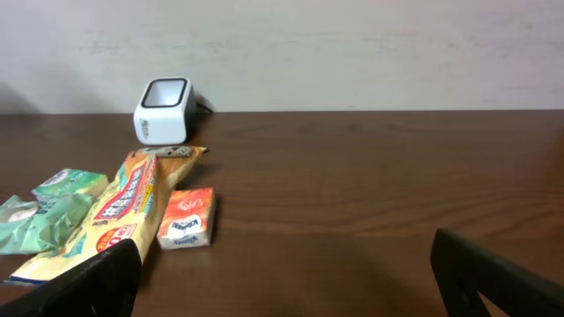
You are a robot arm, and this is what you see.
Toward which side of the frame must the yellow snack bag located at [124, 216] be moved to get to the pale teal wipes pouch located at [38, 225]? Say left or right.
left
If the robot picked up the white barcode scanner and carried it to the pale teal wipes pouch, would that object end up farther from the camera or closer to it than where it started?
closer
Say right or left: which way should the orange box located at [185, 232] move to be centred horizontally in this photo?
right
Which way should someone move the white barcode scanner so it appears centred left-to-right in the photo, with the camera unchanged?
right
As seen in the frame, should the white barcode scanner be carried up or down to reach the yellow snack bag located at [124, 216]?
down
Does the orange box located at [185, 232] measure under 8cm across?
yes
